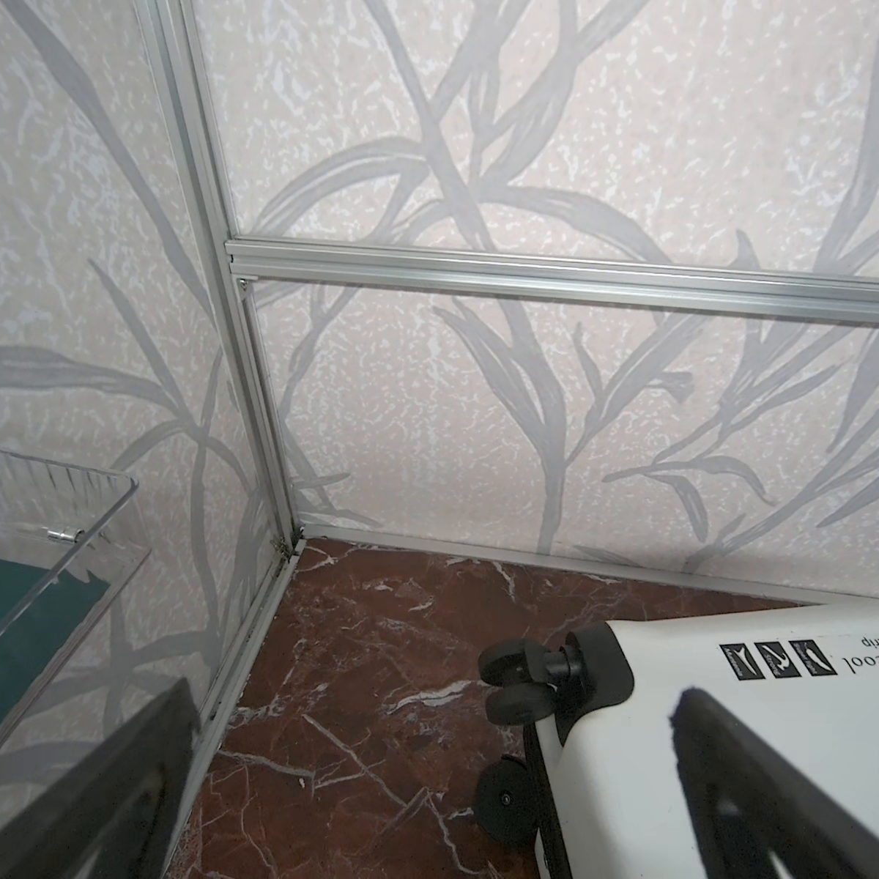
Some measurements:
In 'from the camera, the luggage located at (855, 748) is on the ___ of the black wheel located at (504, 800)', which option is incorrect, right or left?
Left

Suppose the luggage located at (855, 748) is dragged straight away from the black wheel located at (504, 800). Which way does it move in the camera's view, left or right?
Right

